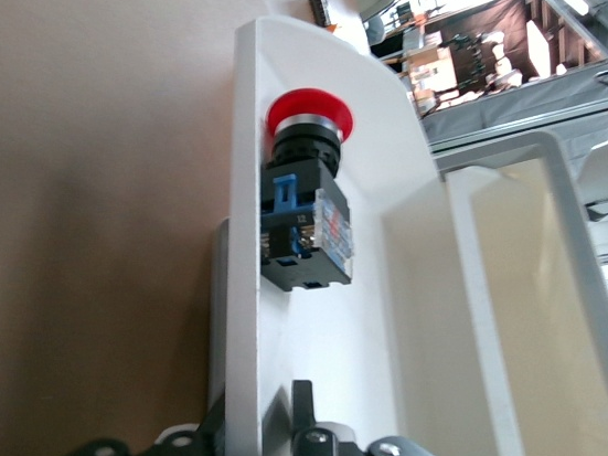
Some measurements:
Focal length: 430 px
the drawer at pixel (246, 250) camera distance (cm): 14.2
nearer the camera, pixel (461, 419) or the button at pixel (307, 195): button at pixel (307, 195)
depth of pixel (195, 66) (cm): 43.0
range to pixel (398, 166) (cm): 31.1
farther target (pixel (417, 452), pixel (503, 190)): pixel (503, 190)
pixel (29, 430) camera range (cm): 21.4
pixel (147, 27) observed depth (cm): 37.3
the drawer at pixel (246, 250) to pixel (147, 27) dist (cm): 31.6
